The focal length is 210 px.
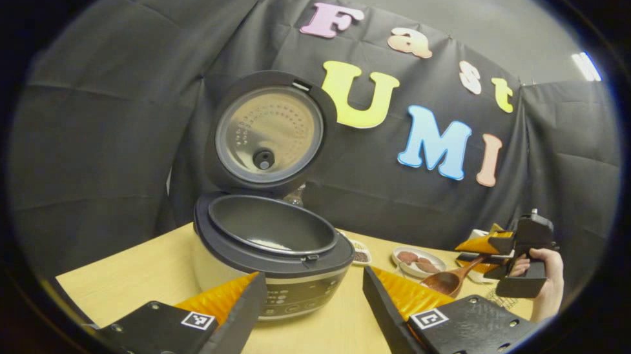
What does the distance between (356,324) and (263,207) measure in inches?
12.93

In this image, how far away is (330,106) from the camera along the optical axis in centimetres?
38.6

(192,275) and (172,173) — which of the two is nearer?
(192,275)

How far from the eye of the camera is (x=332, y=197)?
90.8cm

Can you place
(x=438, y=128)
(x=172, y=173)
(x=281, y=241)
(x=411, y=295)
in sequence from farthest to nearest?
(x=438, y=128) → (x=172, y=173) → (x=281, y=241) → (x=411, y=295)

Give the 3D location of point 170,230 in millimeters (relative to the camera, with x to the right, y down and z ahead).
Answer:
(-666, 285, 747)

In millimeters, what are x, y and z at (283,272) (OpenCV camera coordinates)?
(-33, 113, 192)

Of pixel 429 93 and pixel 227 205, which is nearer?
pixel 227 205

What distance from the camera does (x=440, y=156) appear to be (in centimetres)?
87.7

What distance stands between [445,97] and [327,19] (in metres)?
0.81

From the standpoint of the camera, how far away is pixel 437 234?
922 millimetres

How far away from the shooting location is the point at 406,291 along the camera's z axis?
0.320 ft

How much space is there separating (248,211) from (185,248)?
0.18 meters

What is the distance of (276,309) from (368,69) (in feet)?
3.46

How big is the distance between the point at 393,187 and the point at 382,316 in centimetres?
87.4

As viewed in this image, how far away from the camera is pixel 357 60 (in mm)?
847

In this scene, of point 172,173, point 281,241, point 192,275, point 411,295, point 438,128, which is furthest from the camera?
point 438,128

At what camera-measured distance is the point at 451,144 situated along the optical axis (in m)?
0.87

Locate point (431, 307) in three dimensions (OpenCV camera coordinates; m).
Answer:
(0.061, 0.078, 0.074)

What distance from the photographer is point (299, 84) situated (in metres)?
0.33

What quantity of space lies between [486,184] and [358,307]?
1072 mm

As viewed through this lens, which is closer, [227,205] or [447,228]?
[227,205]

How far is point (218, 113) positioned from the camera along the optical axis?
29.4 cm
